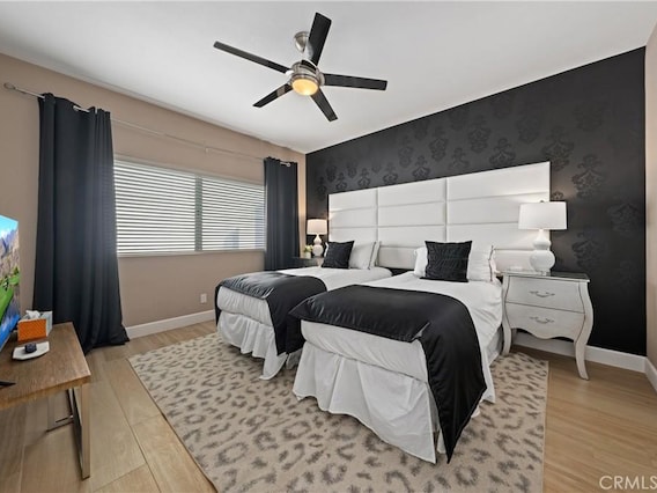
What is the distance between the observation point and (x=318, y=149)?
5.06 m

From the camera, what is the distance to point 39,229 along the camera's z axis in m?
2.74

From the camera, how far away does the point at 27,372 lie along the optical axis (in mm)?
1449

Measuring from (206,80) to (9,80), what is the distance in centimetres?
161

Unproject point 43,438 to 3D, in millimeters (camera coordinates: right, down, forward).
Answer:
(-1634, 1102, 1721)

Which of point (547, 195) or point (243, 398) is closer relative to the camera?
point (243, 398)

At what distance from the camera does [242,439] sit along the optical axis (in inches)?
64.4

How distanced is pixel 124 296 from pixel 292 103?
2937mm

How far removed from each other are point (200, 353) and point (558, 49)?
421 centimetres

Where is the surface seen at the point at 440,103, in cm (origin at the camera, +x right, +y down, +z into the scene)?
(133, -169, 329)

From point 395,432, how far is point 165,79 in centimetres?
364

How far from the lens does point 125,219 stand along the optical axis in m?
3.34

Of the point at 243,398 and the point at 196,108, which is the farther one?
the point at 196,108

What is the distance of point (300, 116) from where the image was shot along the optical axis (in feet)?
12.2

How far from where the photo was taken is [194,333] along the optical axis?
11.3ft

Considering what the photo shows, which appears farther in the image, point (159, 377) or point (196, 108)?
point (196, 108)

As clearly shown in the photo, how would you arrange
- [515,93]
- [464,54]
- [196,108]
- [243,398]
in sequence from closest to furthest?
1. [243,398]
2. [464,54]
3. [515,93]
4. [196,108]

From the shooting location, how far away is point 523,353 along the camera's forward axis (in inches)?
105

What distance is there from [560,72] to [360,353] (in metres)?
3.20

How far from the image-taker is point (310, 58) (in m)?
2.07

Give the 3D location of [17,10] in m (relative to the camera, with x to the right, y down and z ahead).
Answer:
(-2.20, -1.67, 2.14)

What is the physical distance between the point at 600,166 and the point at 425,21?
6.56 ft

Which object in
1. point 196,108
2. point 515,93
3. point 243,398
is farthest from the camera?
point 196,108
